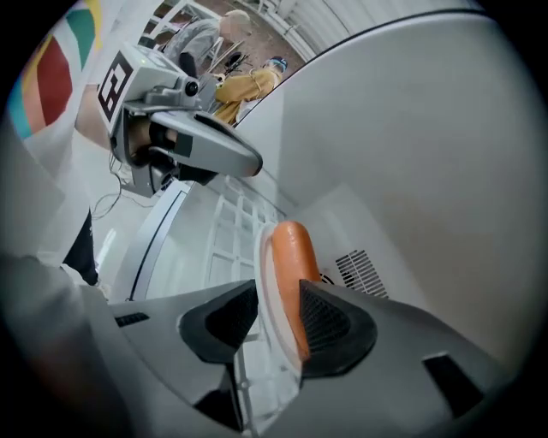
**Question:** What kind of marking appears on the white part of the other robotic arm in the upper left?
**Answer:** It bears a square black-and-white marker resembling a fiducial tag.

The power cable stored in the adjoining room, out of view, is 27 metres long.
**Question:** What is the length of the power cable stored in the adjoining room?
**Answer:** 27 metres.

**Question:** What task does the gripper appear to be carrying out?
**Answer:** It appears to be grasping or placing an elongated orange item, together with a pale piece beside it, inside a white enclosure.

**Question:** Estimate depth: the vent grille @ column 360, row 273.
**Answer:** 16.4cm

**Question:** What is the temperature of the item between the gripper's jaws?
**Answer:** The temperature of that item cannot be determined from the photograph.

